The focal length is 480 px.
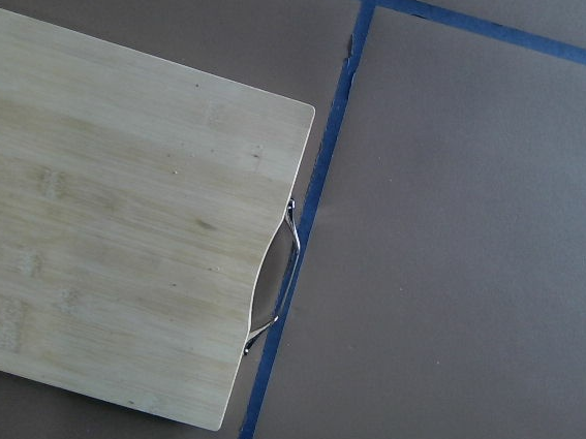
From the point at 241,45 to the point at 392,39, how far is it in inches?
4.12

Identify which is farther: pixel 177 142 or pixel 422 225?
pixel 422 225

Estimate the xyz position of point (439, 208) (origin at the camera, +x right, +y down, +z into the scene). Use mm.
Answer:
(105, -8, 345)

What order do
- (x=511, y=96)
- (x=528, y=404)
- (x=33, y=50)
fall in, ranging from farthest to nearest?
(x=528, y=404), (x=511, y=96), (x=33, y=50)

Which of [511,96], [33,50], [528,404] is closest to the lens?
[33,50]

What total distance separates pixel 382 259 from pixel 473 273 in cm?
6.7

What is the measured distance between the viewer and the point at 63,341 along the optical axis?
1.094 ft

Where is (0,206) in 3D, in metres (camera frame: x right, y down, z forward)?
(-0.200, -0.009, 0.323)

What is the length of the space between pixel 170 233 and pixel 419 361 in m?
0.20

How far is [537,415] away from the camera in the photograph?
1.191ft

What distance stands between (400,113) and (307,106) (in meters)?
0.07

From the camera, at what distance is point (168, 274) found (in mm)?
331

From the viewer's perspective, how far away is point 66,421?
1.151 ft

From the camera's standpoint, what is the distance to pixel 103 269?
1.080ft

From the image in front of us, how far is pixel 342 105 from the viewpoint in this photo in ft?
1.10

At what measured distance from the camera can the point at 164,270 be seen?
13.00 inches

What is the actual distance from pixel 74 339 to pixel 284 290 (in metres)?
0.15

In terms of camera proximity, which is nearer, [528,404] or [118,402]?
[118,402]

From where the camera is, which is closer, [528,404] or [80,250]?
[80,250]

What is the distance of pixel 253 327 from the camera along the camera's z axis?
348mm

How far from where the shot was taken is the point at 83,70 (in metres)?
0.32

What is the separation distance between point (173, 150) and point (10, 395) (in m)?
0.22

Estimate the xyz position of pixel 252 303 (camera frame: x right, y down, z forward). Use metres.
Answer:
(-0.029, 0.060, 0.344)
